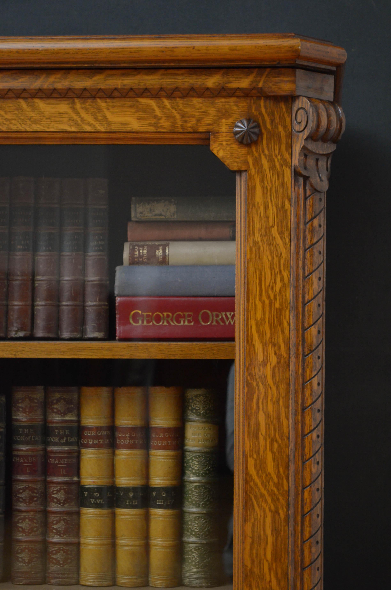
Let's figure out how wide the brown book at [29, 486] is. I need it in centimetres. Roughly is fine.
About 3 centimetres across.

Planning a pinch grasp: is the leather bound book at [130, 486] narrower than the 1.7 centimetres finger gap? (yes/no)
No.

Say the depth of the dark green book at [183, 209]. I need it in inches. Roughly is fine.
37 inches.

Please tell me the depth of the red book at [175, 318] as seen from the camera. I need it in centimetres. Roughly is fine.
Close to 95 centimetres.

